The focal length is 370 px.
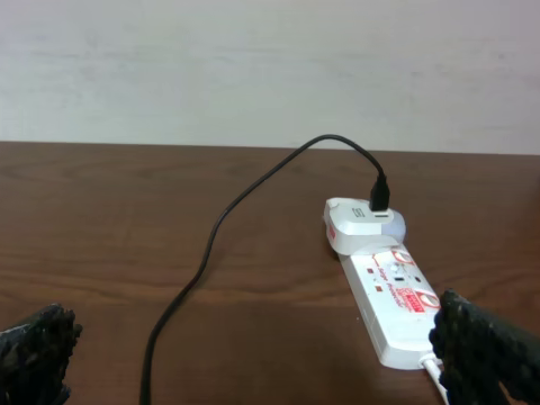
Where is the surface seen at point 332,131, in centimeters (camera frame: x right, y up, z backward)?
(10.4, 12.1, -62.6)

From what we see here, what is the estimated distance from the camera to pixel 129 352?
10.70 inches

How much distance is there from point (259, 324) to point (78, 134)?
469 mm

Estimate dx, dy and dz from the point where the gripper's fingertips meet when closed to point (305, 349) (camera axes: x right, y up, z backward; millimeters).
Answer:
(35, -81, -195)

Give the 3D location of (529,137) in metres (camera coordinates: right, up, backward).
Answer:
(0.451, 0.113, -0.667)

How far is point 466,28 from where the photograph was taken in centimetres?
56.1

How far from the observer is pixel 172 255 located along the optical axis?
37.1cm

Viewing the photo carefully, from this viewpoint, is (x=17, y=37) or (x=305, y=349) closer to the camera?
(x=305, y=349)

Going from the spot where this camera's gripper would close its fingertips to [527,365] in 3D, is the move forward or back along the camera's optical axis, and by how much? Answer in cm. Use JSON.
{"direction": "back", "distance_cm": 2.5}

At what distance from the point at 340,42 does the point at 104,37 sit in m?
0.350

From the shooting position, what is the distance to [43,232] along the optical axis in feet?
1.262

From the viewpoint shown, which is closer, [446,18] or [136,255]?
[136,255]

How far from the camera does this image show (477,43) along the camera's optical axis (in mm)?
574

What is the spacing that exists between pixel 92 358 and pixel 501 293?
1.213 feet

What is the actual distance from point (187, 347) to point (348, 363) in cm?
12.4

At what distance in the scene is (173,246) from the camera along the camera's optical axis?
383mm

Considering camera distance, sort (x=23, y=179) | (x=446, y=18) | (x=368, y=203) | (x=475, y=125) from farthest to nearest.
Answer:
(x=475, y=125) → (x=446, y=18) → (x=23, y=179) → (x=368, y=203)

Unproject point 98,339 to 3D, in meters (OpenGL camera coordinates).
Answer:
(-0.136, -0.108, -0.279)

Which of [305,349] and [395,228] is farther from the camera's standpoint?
[395,228]

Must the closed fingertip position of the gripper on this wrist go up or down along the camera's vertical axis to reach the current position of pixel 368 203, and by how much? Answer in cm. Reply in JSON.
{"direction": "up", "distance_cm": 3.4}

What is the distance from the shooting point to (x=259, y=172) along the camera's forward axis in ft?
1.797

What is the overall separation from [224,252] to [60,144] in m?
0.394

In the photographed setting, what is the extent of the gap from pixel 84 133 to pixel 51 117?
0.184 feet

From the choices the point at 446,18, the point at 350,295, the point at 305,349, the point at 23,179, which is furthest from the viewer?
the point at 446,18

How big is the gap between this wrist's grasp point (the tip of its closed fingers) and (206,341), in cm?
21.2

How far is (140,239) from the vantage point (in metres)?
0.390

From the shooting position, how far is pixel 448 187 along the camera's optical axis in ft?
1.813
